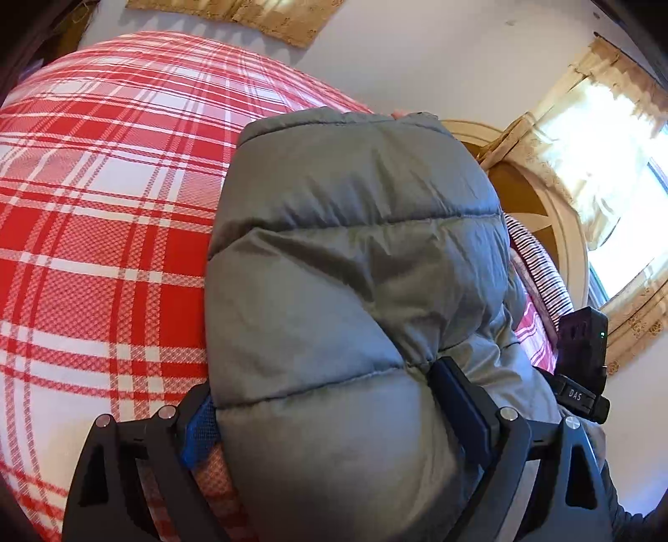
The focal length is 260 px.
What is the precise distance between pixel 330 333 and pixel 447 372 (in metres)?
0.049

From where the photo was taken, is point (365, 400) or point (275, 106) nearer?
point (365, 400)

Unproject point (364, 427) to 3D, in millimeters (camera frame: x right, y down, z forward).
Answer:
(8, 43, 70)

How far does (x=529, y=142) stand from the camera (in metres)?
0.977

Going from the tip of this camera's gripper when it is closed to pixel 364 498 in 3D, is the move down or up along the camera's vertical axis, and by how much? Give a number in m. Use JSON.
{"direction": "down", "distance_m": 0.031}

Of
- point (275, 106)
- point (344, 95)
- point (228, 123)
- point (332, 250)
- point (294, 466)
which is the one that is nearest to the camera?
point (294, 466)

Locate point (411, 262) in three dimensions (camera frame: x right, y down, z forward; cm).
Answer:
(2.8, -0.9, 9.4)

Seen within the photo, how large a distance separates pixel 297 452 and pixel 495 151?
5.396 ft

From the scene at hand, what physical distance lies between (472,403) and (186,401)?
98 mm

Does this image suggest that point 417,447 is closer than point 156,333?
Yes

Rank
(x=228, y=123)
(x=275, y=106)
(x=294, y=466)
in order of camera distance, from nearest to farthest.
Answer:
(x=294, y=466) < (x=228, y=123) < (x=275, y=106)

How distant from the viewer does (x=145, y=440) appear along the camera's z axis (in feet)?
0.154

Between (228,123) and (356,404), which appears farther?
(228,123)

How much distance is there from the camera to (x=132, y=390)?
7.2 centimetres

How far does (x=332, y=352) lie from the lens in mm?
79

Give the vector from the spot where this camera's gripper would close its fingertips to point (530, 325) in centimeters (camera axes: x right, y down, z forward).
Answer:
(51.3, 7.2, 40.1)

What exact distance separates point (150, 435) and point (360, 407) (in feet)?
0.216

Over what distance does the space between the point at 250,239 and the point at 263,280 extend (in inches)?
0.64

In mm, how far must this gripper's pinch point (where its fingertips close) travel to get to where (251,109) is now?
345

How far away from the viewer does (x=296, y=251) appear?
0.288 ft

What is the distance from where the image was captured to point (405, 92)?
173.2 cm

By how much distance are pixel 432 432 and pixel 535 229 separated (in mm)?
1430

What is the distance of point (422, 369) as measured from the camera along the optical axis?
9.7 cm

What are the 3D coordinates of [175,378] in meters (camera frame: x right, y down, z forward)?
(-0.069, 0.040, 0.088)

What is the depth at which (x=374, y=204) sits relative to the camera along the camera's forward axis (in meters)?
0.095

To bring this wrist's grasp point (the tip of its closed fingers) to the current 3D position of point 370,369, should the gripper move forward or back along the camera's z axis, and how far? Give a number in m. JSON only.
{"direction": "back", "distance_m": 0.048}

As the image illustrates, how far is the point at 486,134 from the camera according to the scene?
1199mm
